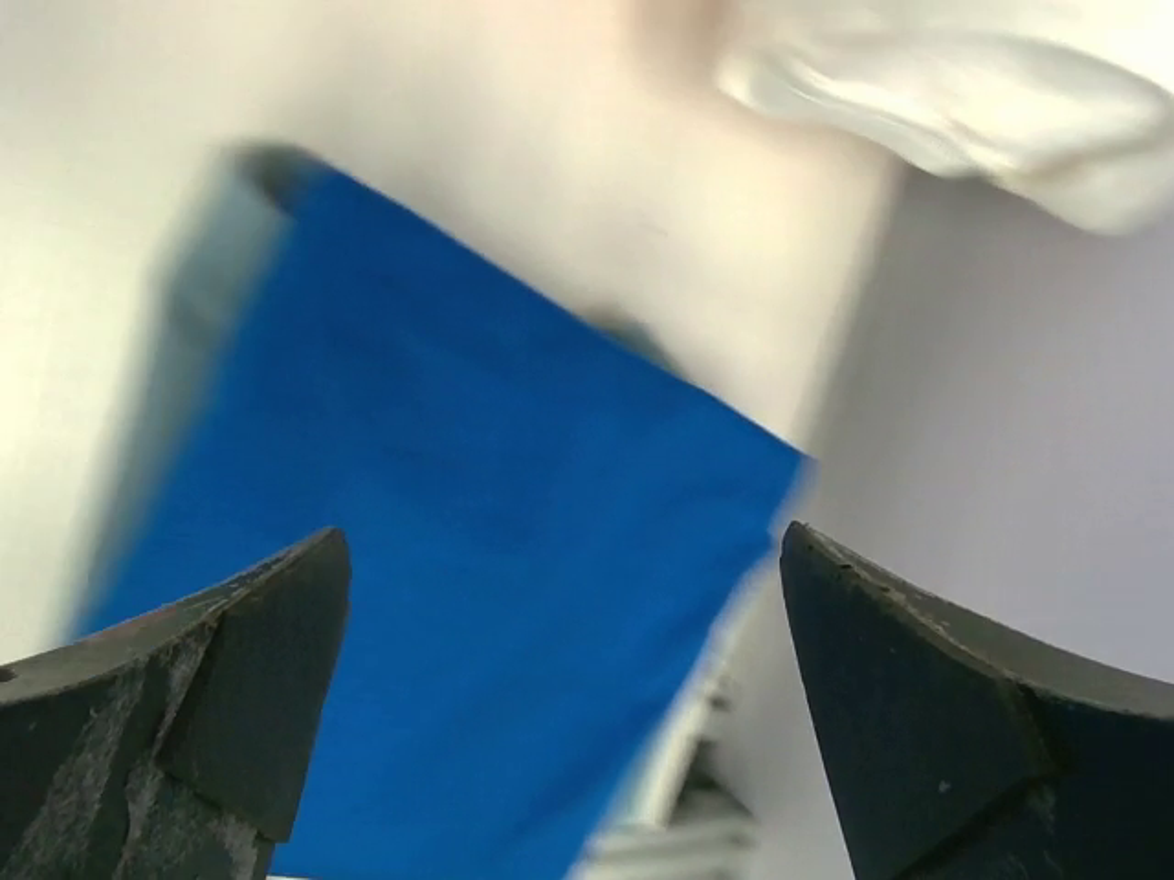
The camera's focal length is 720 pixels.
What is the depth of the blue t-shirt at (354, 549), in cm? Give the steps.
Physical size ≈ 26.3 cm
Edge pixels: (137, 420), (655, 727)
Size in pixels = √((655 − 137)² + (727 − 420)²) = 602 px
Distance = focal length × physical size / size in pixels = 720 × 26.3 / 602 = 31.5 cm
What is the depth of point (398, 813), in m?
0.317
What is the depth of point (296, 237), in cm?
24.5
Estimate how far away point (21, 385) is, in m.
0.237
